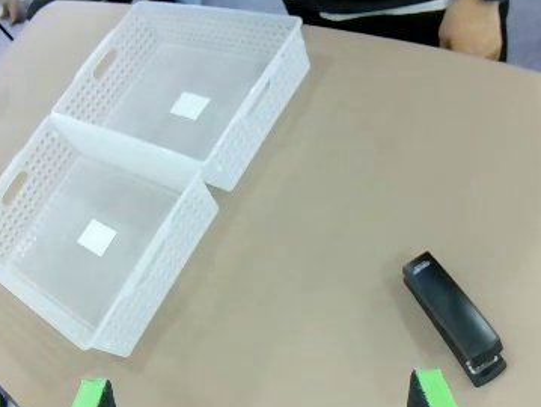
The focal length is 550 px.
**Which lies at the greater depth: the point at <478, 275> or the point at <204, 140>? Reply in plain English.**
As for the point at <478, 275> and the point at <204, 140>, the farther away is the point at <204, 140>.

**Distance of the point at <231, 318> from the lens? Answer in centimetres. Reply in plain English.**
The point at <231, 318> appears at a camera distance of 53.1 centimetres.

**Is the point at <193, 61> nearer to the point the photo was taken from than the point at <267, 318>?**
no

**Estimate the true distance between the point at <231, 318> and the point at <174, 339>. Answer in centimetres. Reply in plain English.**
The direct distance between the point at <231, 318> and the point at <174, 339> works out to 6.6 centimetres.

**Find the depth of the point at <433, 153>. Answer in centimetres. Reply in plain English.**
The point at <433, 153> is at a depth of 54.3 centimetres.

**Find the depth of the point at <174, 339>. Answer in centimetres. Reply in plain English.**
Looking through the camera, the point at <174, 339> is about 54.3 centimetres away.

